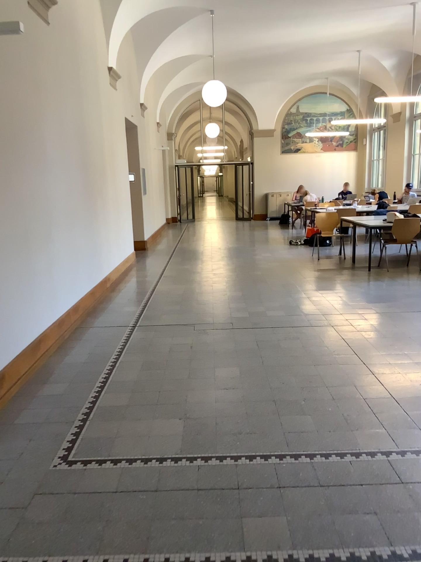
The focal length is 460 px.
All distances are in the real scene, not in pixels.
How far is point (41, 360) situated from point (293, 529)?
8.67 ft

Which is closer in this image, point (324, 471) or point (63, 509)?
point (63, 509)

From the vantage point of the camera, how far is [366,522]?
6.61 ft

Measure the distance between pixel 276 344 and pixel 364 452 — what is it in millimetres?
1727

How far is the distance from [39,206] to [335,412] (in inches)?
115

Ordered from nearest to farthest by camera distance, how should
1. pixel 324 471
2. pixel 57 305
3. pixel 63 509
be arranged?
1. pixel 63 509
2. pixel 324 471
3. pixel 57 305

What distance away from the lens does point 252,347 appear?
4.16 metres

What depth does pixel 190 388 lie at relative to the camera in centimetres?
337

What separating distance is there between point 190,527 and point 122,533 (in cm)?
29

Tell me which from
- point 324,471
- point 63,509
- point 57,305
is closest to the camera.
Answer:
point 63,509

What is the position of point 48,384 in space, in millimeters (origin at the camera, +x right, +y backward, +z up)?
(-1218, -3506, -825)

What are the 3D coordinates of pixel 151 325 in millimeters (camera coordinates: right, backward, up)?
(-616, -4906, -529)

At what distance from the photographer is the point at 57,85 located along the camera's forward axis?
15.5ft

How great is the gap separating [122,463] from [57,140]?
3.37 m

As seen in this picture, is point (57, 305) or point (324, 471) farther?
point (57, 305)

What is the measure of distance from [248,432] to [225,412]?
27cm

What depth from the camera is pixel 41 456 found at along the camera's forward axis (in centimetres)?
258

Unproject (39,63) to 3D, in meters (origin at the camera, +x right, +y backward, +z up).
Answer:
(-1.54, -4.19, 1.90)

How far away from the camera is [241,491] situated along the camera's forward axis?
7.32 ft

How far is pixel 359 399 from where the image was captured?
3127 mm

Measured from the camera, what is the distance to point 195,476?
2.36 meters

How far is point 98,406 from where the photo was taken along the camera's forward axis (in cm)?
315
